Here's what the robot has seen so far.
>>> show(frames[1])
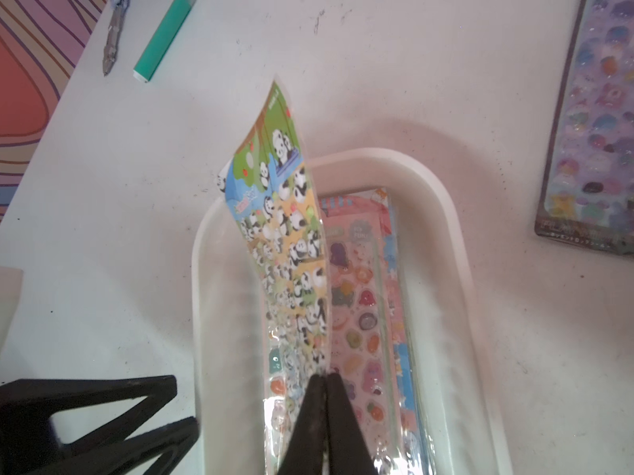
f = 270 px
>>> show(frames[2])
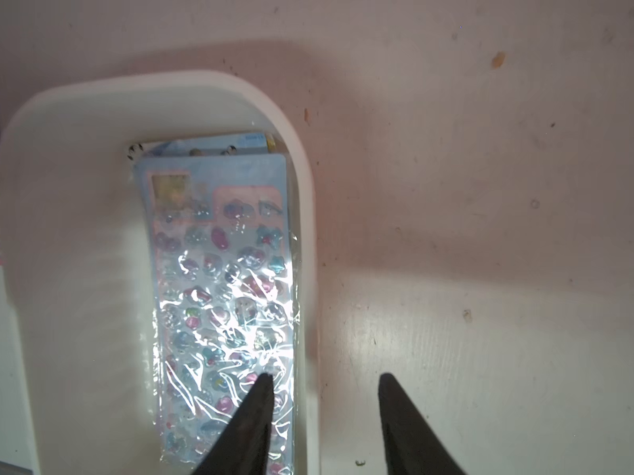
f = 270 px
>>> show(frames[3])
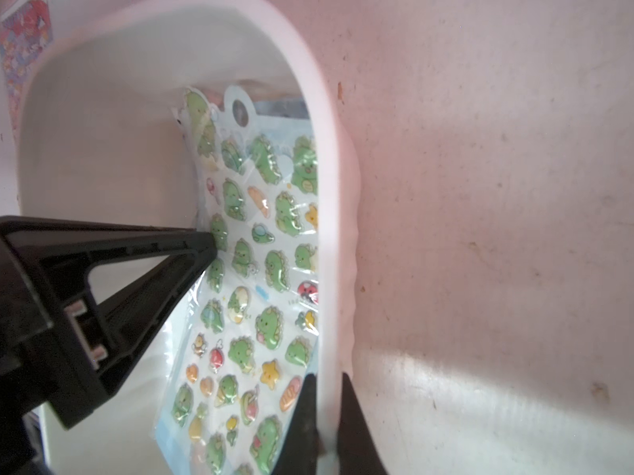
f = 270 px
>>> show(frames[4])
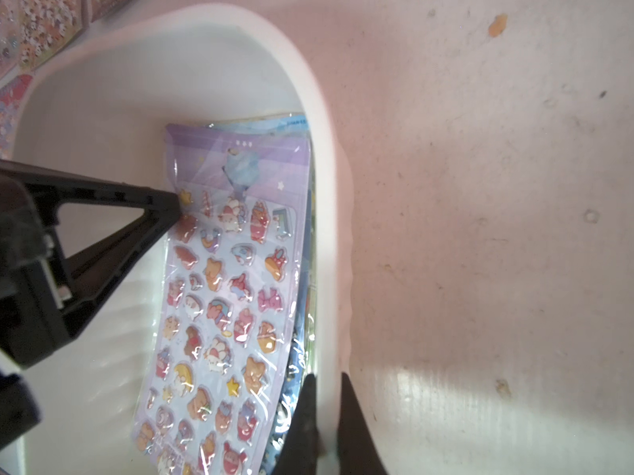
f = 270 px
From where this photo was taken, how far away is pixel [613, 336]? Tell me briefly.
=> 95 millimeters.
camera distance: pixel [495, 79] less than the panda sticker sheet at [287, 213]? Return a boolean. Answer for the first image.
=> False
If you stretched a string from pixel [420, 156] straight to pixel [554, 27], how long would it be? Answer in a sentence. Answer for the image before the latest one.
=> It comes to 58 millimeters.
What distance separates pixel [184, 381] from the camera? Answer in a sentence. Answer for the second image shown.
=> Its depth is about 203 millimeters.
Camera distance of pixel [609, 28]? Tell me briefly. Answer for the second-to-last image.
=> 85 millimeters from the camera.
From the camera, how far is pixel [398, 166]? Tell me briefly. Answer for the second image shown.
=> Approximately 163 millimeters.
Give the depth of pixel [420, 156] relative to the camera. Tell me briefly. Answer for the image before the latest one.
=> 113 millimeters, roughly.
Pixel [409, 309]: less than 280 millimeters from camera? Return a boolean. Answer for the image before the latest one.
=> True
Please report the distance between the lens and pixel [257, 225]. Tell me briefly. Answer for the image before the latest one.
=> About 138 millimeters.
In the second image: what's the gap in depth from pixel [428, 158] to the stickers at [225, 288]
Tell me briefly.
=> 28 millimeters.
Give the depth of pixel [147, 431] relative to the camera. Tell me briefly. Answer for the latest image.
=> Somewhere near 177 millimeters.
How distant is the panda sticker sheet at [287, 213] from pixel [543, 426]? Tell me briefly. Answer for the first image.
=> Somewhere around 204 millimeters.
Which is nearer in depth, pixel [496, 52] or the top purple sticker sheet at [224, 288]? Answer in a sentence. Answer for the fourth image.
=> Pixel [496, 52] is in front.
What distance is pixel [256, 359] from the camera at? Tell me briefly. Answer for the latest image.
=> Roughly 146 millimeters.
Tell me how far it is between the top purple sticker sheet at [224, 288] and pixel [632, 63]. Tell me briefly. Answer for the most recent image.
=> ~196 millimeters
